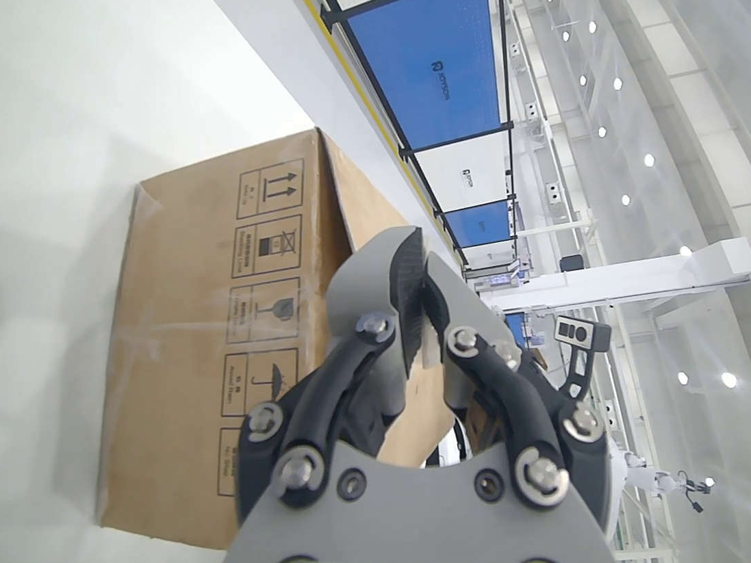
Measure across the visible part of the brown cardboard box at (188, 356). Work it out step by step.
True span ≈ 27.2 cm
Edge pixels: (100, 518), (313, 130)
Span in pixels = √((313 − 100)² + (518 − 130)²) = 443 px
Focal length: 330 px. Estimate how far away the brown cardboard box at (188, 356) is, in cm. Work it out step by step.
Depth = focal length × true span ÷ span in pixels = 330 × 27.2 ÷ 443 = 20.3 cm
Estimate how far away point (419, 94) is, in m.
2.69
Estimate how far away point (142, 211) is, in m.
0.24
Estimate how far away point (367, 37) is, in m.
2.22
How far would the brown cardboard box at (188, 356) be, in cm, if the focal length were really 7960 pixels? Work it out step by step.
Depth = focal length × true span ÷ span in pixels = 7960 × 27.2 ÷ 443 = 488.7 cm
